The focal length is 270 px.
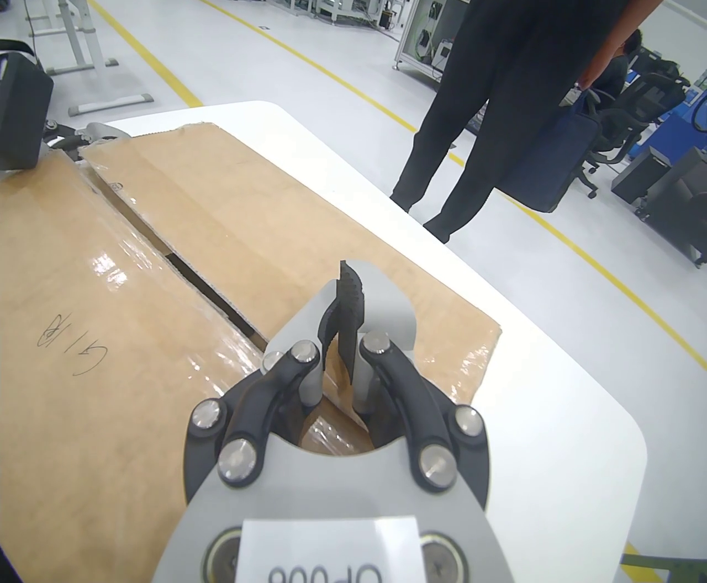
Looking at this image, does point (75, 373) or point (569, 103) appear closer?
point (75, 373)

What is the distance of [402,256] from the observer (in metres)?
0.20

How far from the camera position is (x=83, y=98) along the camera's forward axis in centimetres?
147.2

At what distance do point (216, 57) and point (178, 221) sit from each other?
9.405 feet

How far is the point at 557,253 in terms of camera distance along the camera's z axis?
5.150 ft

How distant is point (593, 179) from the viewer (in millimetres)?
2467

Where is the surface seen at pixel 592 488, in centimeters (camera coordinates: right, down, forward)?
(29.8, 24.7, 27.7)

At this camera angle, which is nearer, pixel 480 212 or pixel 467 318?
pixel 467 318

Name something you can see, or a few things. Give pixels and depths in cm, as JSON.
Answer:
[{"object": "box", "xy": [111, 387], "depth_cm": 10.7}]

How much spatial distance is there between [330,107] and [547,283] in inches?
75.28

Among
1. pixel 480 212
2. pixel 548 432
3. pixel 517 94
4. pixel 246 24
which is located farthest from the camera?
pixel 246 24

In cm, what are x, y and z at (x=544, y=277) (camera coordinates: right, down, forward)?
(111.5, -1.9, 141.2)

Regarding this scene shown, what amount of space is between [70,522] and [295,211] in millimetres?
191

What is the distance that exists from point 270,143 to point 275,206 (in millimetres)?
425

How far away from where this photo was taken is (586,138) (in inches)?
30.55

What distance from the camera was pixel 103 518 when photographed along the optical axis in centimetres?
8.4

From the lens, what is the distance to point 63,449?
0.305 feet

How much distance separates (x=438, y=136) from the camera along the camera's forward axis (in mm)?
997
